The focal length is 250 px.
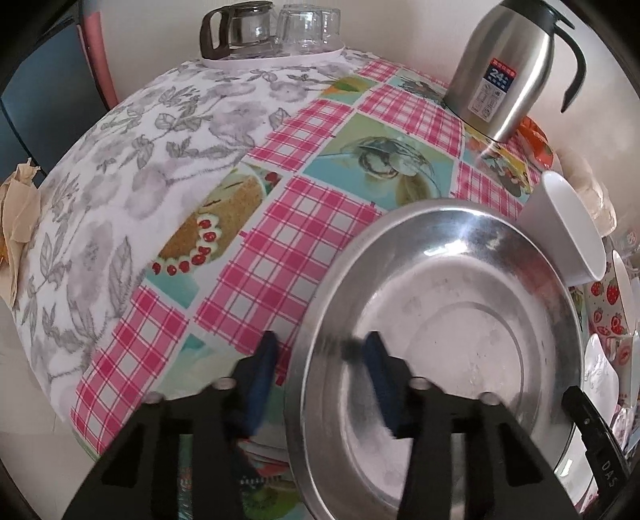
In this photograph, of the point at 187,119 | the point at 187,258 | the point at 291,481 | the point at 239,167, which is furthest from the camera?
the point at 187,119

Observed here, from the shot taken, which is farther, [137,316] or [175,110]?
[175,110]

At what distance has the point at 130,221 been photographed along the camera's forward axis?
0.146 metres

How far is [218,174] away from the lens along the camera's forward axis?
0.167 m

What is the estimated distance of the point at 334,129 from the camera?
19.9 cm

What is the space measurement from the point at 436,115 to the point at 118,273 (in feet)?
1.218

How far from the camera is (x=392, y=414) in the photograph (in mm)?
72

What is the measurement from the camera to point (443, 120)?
236 mm

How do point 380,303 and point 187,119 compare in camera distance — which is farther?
point 187,119

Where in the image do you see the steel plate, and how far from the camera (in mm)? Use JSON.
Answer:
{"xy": [439, 340], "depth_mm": 134}

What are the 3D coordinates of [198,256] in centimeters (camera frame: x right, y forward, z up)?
(-7.5, 14.0, 1.2)

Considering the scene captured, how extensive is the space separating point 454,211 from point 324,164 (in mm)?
103

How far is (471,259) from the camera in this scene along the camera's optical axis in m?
0.156

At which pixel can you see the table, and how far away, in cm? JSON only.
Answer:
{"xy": [168, 224], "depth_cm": 14.8}

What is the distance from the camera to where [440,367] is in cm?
12.7

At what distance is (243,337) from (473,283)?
156 millimetres

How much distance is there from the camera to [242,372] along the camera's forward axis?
0.287ft

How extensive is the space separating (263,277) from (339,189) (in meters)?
0.084

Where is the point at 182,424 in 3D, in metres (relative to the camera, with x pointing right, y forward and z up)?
(-0.046, 0.062, -0.051)

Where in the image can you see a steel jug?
(507, 68)
